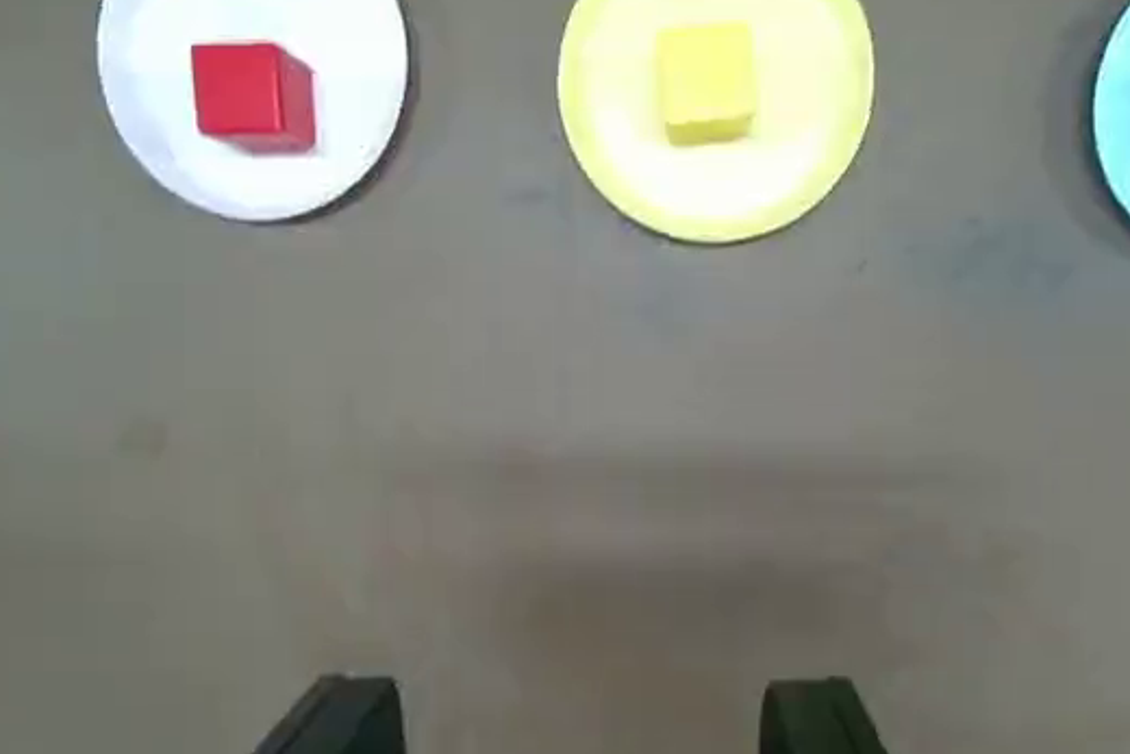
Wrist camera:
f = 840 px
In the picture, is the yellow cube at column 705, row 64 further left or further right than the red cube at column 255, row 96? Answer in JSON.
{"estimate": "right"}

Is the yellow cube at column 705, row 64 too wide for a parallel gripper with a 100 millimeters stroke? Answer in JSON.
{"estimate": false}

